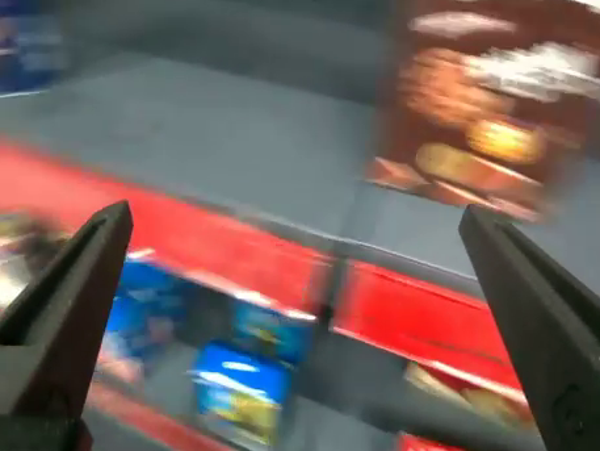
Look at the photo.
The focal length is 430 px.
Find the real distance, not the image one, between the red strip at (402,303) and pixel (345,399).
16.0 inches
how far away is pixel (511,287) from the camera in this shot
4.0 inches
ok so the red strip at (402,303) and pixel (591,375), which one is further away from the camera in this shot
the red strip at (402,303)
Check whether the distance from the camera to pixel (542,276) is below 9 inches.
yep
What's the camera depth reading for pixel (22,321)?
3.1 inches
What depth does the camera see pixel (345,399) at?
22.6 inches
i need the depth for pixel (281,255)
9.2 inches
